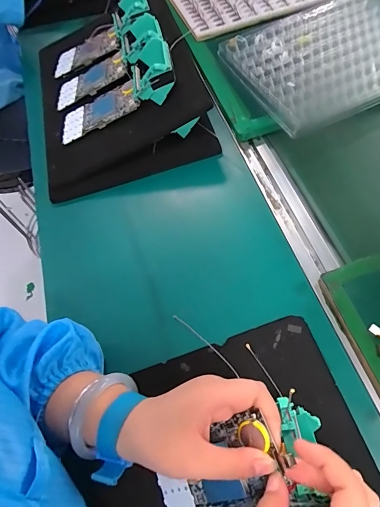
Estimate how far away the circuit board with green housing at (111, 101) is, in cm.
49.4
